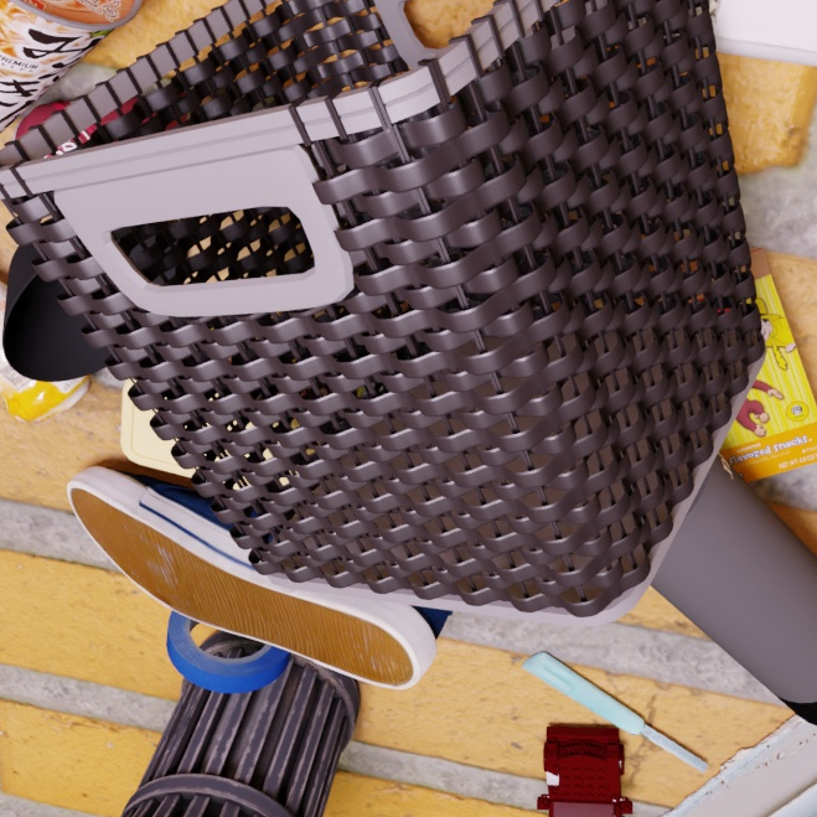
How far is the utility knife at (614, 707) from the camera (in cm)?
85.4
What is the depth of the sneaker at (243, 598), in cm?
77.7
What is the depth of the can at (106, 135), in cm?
65.3
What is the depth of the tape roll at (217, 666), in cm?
81.9
